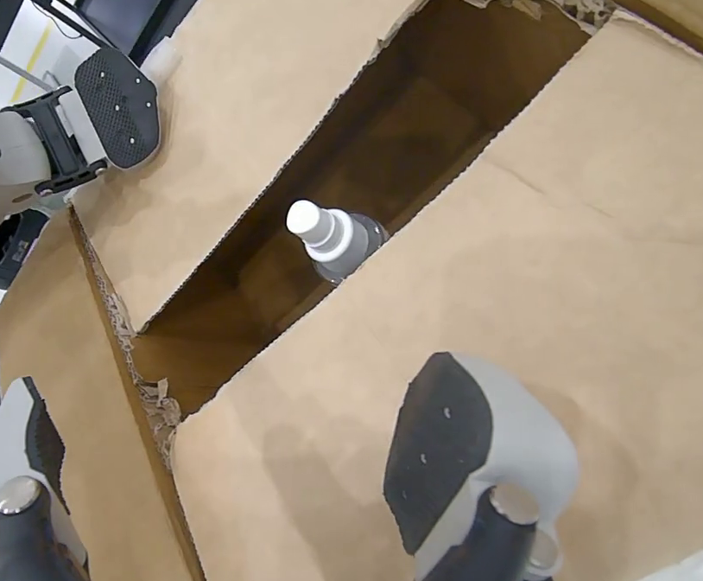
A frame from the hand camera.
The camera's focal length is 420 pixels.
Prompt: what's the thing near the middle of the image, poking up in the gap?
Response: bottle with a white cap

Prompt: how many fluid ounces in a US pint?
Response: There are 16 US fluid ounces in a US pint.

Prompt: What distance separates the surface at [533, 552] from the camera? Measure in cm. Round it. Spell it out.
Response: Seven centimetres

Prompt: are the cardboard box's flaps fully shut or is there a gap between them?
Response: There's a gap between the flaps, so the box is partly open.

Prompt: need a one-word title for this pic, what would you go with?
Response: Unboxing

